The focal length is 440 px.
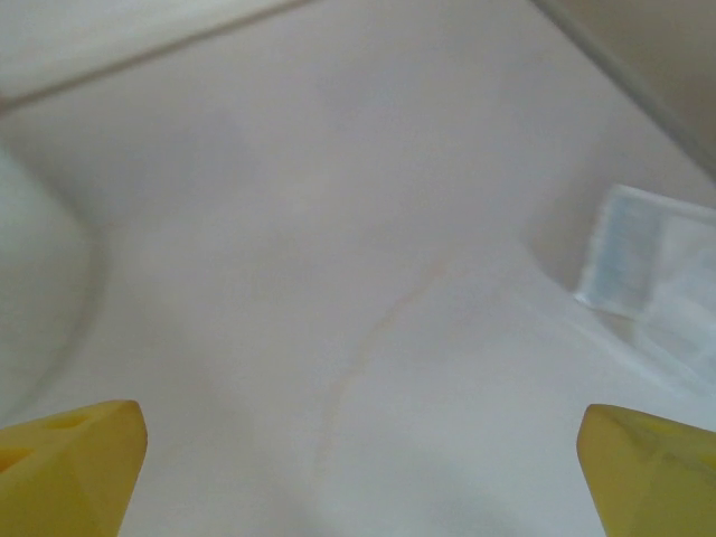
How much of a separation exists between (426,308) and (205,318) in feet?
0.510

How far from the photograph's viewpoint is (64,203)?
1.301ft

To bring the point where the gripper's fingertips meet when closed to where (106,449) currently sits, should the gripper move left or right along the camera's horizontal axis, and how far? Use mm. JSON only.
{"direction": "left", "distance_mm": 48}

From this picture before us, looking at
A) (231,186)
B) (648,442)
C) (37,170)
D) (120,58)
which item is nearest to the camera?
(648,442)

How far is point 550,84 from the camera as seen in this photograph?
1.207 feet

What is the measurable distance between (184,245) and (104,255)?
0.231 ft

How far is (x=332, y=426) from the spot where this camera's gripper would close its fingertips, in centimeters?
17.8

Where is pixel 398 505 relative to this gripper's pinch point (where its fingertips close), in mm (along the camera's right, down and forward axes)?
(22, 94, 142)

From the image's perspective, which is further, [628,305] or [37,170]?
[37,170]

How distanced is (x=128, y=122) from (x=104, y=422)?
0.439 m

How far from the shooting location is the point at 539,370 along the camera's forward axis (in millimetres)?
257

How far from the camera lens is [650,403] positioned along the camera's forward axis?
239mm

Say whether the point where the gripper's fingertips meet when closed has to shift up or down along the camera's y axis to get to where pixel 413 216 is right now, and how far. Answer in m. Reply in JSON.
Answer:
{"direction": "up", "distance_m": 0.072}

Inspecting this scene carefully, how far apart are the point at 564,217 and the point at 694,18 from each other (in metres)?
0.204

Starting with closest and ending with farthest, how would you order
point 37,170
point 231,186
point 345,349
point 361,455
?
point 361,455 < point 345,349 < point 231,186 < point 37,170

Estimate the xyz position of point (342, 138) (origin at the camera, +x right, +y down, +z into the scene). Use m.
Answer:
(-0.011, -0.112, 0.378)

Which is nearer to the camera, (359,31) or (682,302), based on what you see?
(682,302)

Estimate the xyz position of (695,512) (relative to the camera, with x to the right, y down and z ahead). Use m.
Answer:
(0.050, 0.036, 0.064)

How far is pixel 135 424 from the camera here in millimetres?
92

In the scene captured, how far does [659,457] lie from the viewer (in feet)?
0.232

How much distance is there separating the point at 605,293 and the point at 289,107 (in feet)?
1.008

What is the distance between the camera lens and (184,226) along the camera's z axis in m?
0.358

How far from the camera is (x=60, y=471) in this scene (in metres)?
0.070

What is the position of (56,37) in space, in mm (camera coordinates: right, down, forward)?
(-342, -264, 497)

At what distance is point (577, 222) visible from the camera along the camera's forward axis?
301mm

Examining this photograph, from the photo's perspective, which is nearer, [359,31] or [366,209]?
[366,209]

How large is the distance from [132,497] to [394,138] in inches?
12.40
